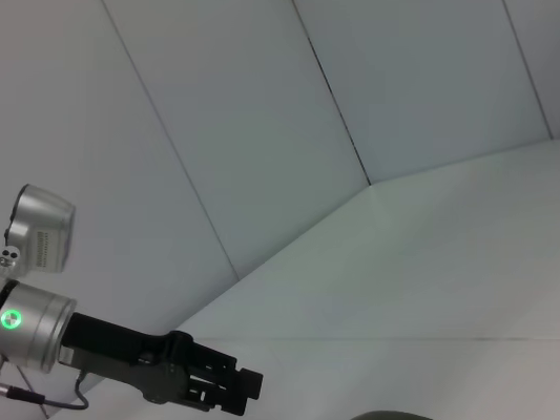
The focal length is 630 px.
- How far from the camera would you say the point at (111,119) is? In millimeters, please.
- ~1028 mm
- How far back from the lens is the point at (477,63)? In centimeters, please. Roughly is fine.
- ~111 cm
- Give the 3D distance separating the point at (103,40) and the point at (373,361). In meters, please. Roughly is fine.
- ~0.71 m
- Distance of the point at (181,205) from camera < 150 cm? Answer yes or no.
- yes
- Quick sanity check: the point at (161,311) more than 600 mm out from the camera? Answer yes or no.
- yes
